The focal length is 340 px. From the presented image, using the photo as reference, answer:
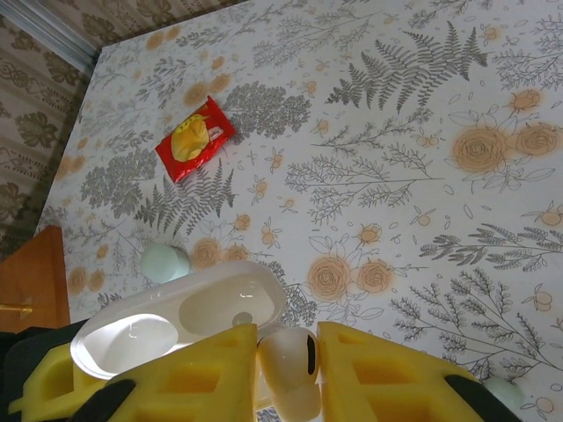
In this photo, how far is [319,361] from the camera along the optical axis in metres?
0.090

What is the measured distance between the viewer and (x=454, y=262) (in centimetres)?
27.6

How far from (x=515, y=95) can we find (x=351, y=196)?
166 millimetres

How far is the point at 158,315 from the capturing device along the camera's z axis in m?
0.091

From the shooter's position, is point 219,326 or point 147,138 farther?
point 147,138

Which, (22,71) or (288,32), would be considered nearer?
(288,32)

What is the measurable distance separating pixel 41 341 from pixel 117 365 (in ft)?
0.116

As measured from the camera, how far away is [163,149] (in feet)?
1.505

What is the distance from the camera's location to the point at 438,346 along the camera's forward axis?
0.261 m

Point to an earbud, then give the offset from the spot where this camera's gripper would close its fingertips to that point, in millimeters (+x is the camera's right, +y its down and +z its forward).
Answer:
(283, 365), offset (-1, 4, -6)

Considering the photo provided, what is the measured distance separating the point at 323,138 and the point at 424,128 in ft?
0.332

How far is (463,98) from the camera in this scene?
12.43 inches

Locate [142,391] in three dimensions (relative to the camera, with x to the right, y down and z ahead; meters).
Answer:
(-0.025, 0.032, 0.060)

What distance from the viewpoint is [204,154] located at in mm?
421

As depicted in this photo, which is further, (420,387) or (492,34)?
(492,34)

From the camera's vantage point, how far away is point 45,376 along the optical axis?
0.346ft

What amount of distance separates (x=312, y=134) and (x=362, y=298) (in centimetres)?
18.1

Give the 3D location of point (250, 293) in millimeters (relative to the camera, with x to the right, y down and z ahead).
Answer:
(-9, 22, 92)
